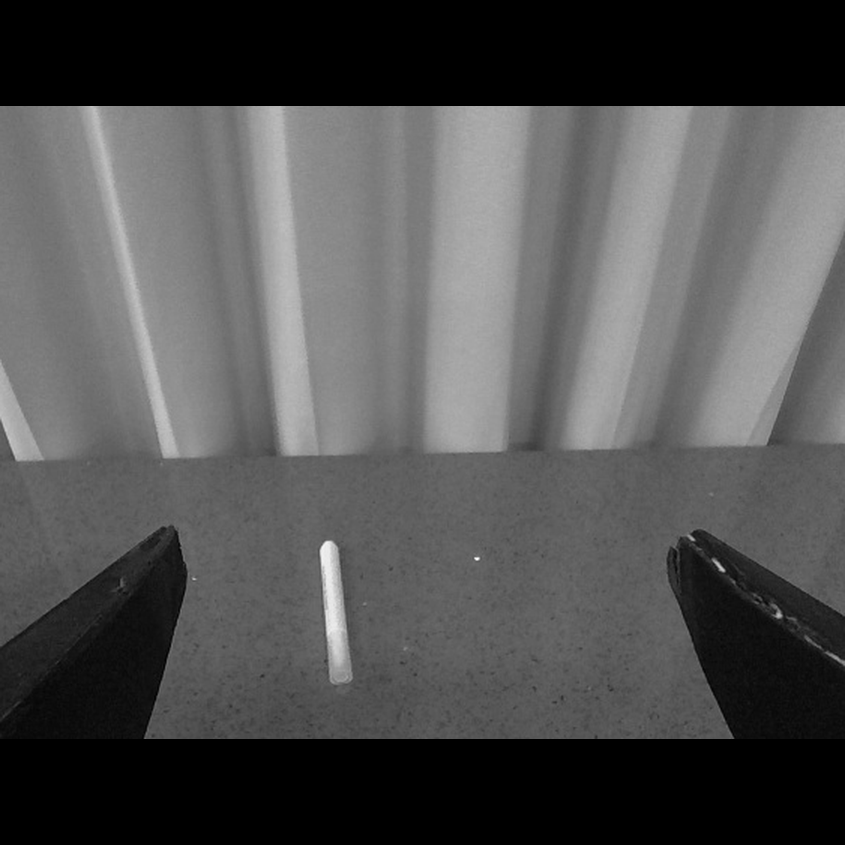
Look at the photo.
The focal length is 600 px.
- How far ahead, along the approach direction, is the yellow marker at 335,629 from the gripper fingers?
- About 8.8 inches.
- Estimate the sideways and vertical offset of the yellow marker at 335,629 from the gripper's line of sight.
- Left: 1.3 inches, then down: 11.3 inches.
